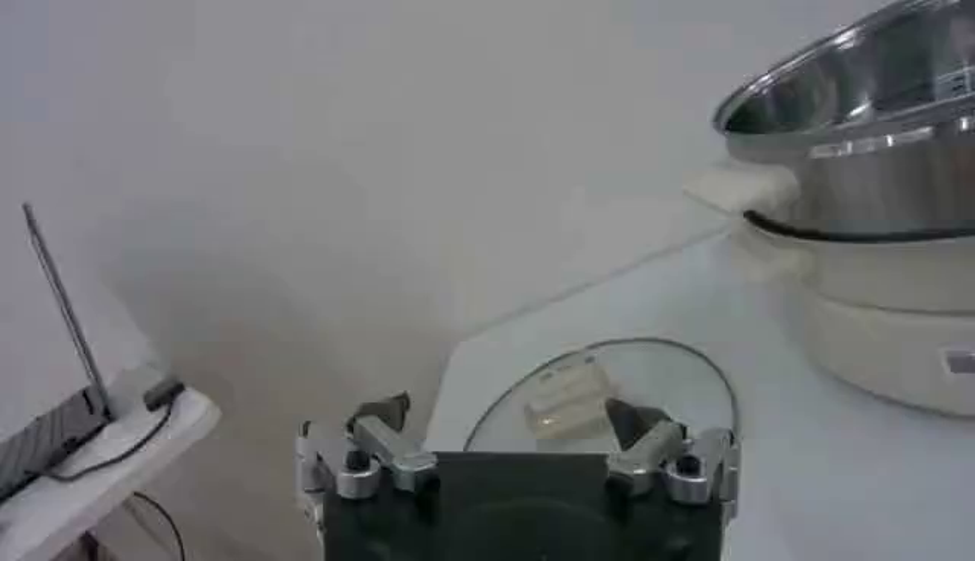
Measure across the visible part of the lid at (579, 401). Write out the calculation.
Actual span ~ 27.6 cm
Edges: (479, 421), (722, 374)
Span in pixels = sqrt((722 - 479)**2 + (421 - 374)**2) = 248 px
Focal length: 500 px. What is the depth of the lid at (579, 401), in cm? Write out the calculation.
Distance from the camera = focal length * actual span / span in pixels = 500 * 27.6 / 248 = 55.6 cm
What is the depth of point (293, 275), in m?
0.825
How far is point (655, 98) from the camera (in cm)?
64.3
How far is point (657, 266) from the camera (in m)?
0.716
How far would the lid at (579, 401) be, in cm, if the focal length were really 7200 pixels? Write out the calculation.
Distance from the camera = focal length * actual span / span in pixels = 7200 * 27.6 / 248 = 801.3 cm
